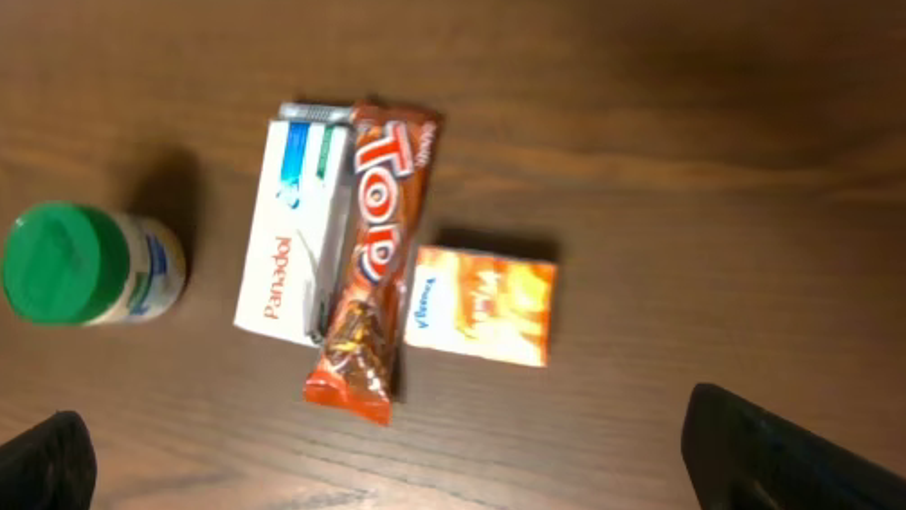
### If the green-lidded jar and the red-brown choc bar are sorted by x with reverse=True, which ends up last, the red-brown choc bar or the green-lidded jar?
A: the green-lidded jar B: the red-brown choc bar
A

### Suppose the picture is reflected across a vertical line. Would the red-brown choc bar then sit to the right or left of the green-lidded jar?
A: left B: right
A

### To find the white box at pixel (289, 231) in a copy of this photo flipped top-to-bottom, should you look on the left or right?
A: right B: left
B

